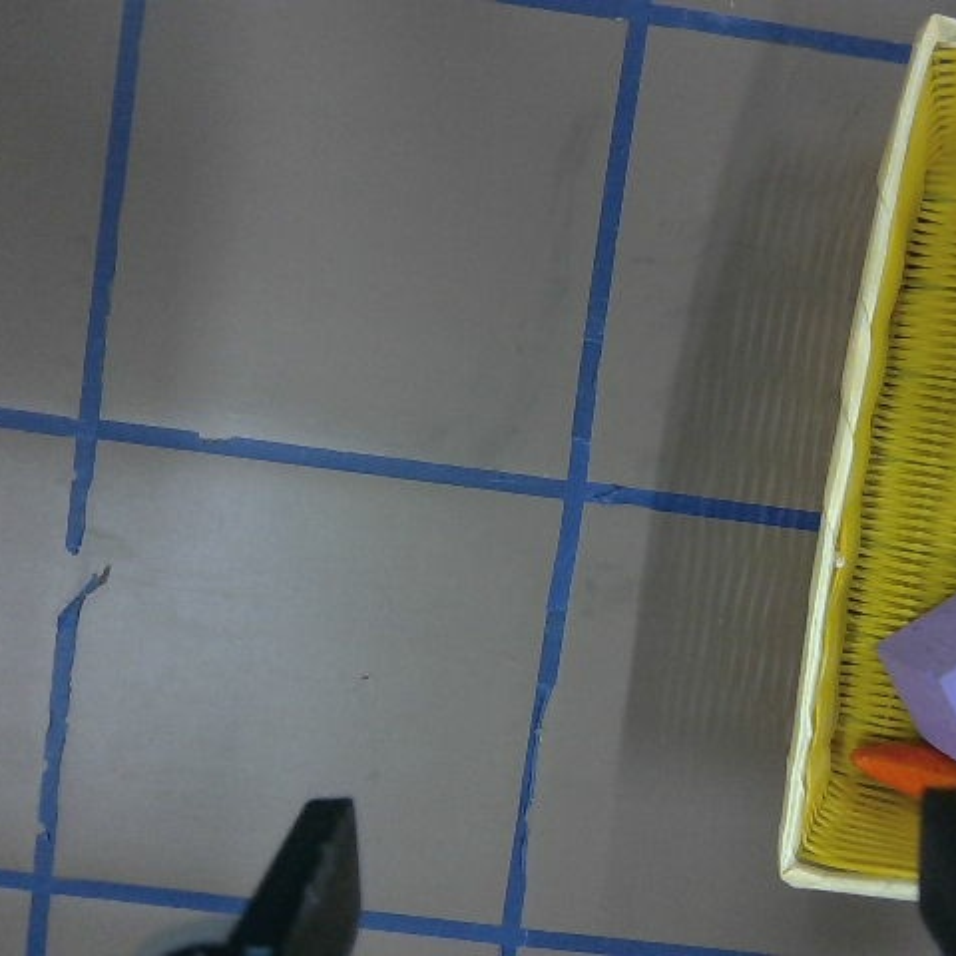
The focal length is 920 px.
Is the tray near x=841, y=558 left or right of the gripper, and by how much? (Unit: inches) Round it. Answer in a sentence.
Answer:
The side-to-side move that centers the gripper on the tray near x=841, y=558 is 4 inches to the right.
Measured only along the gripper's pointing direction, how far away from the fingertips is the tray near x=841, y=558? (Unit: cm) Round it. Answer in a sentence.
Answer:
The approach depth from the fingertips to the tray near x=841, y=558 is about 25 centimeters.
